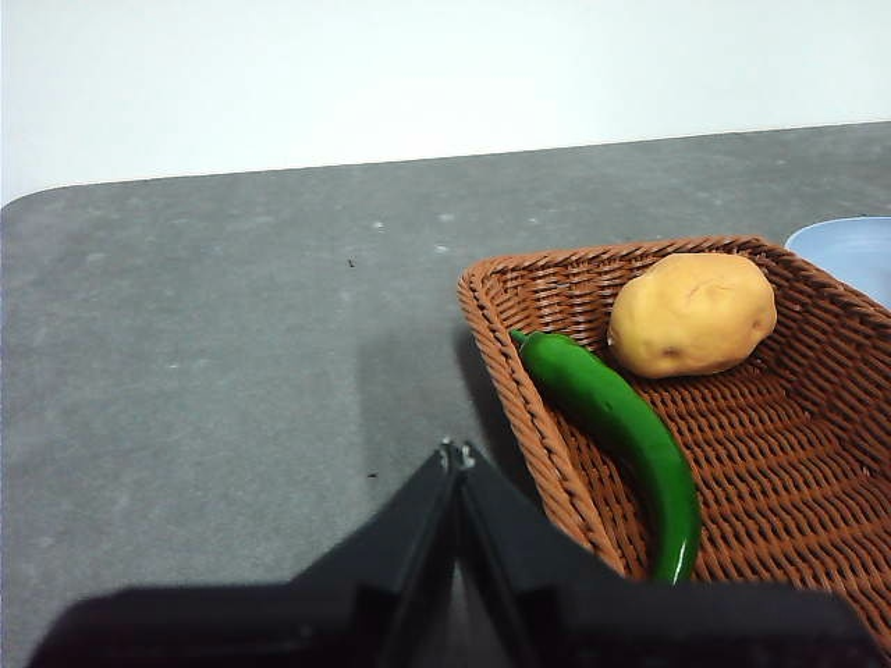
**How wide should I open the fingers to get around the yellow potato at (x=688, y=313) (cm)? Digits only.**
8.3

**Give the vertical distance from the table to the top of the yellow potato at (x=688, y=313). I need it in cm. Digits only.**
7.2

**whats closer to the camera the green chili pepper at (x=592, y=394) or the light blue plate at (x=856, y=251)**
green chili pepper

